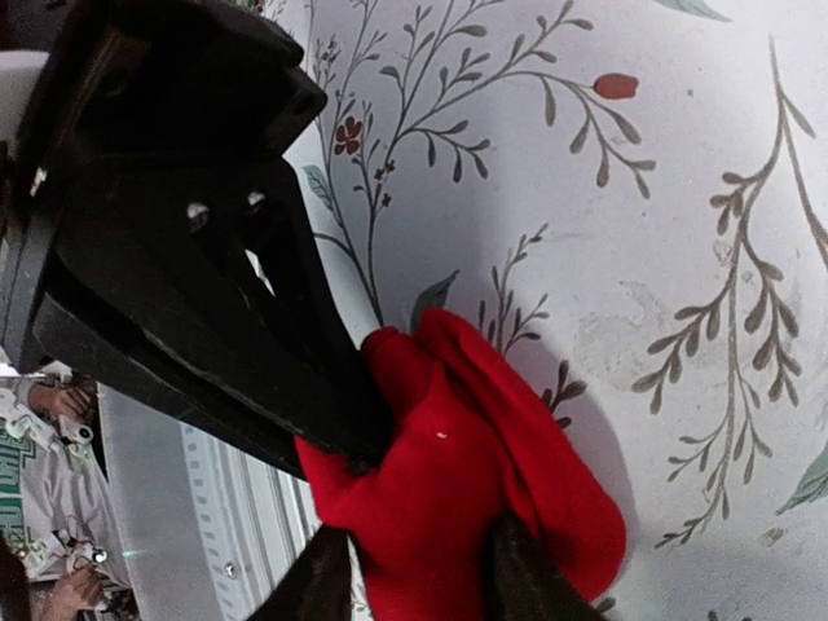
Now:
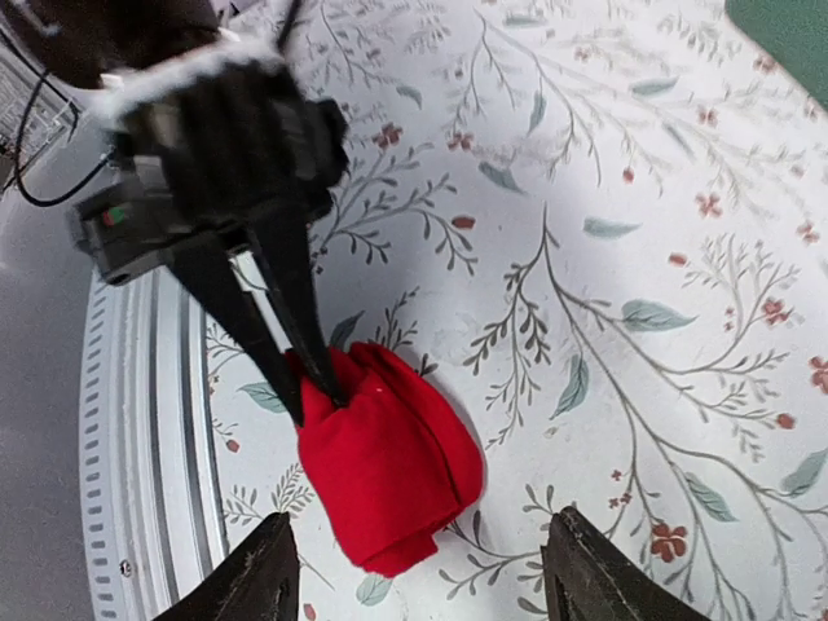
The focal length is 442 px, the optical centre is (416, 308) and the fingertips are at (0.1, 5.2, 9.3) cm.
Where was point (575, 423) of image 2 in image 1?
[817, 525]
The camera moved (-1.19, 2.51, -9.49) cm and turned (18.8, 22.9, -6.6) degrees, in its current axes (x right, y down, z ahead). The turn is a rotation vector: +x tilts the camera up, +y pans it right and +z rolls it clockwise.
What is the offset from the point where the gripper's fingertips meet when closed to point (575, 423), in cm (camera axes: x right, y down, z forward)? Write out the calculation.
In image 1: (817, 525)
Lens distortion: too large to triangulate
Depth by eye ≈ 15.5 cm
Right of the camera ≈ 6.0 cm
Down from the camera ≈ 4.3 cm
From the fingertips = (right, down, depth) − fingertips = (6.0, 4.3, 15.5) − (0.1, 5.2, 9.3) = (5.9, -0.9, 6.2) cm
Between the fingers? no
